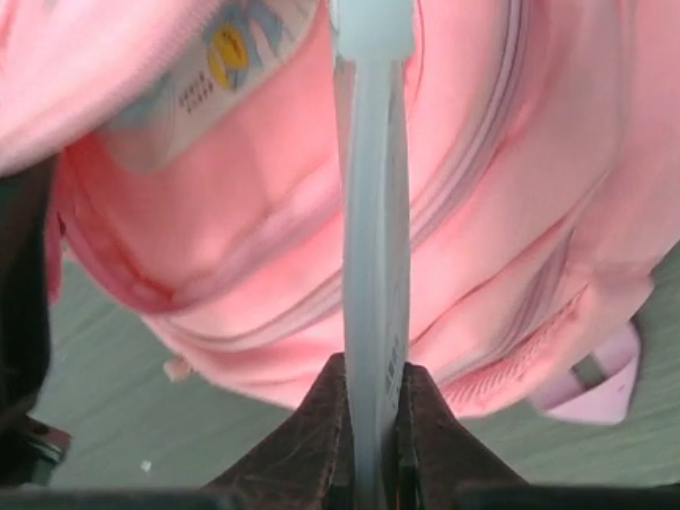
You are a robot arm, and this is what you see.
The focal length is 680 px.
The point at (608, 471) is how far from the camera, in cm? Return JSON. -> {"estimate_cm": 31.6}
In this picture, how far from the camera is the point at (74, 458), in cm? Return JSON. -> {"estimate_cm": 62.6}
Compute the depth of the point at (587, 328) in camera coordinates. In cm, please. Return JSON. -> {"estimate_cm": 24.3}
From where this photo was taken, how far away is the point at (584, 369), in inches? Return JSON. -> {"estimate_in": 12.1}
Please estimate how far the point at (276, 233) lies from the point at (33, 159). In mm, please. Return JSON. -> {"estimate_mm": 84}
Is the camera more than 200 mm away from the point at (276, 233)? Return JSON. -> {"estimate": true}
